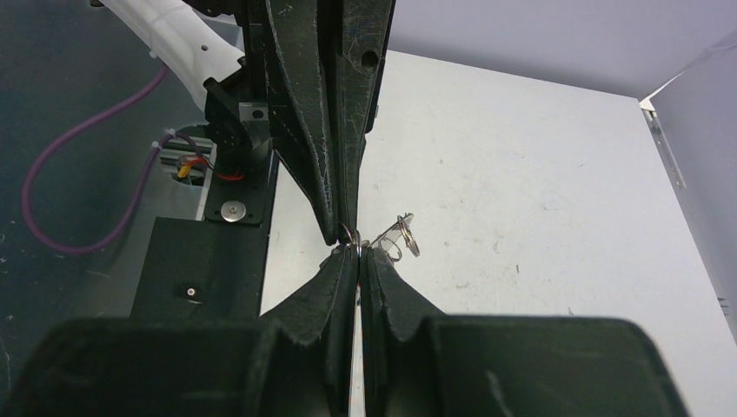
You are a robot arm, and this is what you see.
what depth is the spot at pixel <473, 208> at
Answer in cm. 56.5 cm
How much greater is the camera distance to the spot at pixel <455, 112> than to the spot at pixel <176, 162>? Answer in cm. 16.3 cm
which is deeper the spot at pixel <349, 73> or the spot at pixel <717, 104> the spot at pixel <717, 104>
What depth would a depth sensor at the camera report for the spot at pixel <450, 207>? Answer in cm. 55.7 cm
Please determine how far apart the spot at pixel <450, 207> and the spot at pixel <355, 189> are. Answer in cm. 41.1 cm
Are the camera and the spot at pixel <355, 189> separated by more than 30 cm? no
